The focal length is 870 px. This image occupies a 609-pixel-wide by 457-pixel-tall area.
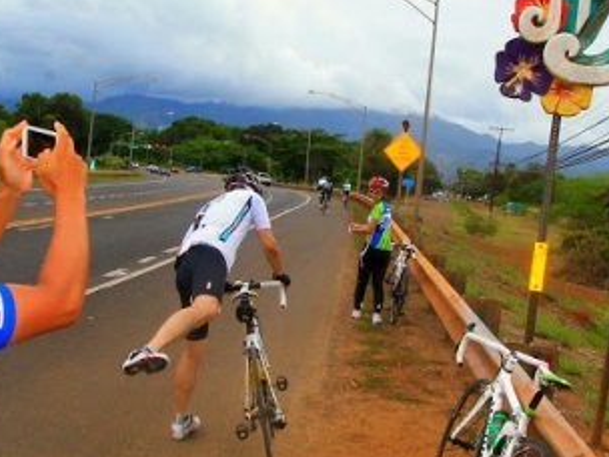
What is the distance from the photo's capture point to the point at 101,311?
10.8m

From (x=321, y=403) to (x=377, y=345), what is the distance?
2.86 meters

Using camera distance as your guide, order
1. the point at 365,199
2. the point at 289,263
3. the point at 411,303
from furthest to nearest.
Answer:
the point at 365,199 → the point at 289,263 → the point at 411,303

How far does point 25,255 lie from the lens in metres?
14.3

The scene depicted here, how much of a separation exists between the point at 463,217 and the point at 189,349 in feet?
159

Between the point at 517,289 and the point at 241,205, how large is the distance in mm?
15971

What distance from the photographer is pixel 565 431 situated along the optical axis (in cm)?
468

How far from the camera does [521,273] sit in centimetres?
2793

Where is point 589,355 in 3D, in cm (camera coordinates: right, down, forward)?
(405, 181, 1232)

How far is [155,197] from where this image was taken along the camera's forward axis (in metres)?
39.4

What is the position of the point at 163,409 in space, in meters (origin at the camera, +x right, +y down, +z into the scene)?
(-1.12, 1.44, 6.92)

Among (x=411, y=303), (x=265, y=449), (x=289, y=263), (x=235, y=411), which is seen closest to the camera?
(x=265, y=449)

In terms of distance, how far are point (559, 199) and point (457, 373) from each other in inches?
959

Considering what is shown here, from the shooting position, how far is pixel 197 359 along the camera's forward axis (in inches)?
243

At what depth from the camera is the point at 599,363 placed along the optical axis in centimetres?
1166

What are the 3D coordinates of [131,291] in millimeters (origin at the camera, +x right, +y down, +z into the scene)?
(-2460, 899, 12430)

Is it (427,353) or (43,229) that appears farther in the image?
(43,229)

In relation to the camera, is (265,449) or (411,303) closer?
(265,449)

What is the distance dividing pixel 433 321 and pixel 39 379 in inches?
257

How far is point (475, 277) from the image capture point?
2053 cm

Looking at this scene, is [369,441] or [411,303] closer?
[369,441]

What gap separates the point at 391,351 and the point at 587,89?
4.45 meters

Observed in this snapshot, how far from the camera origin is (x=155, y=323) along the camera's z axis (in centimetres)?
1023
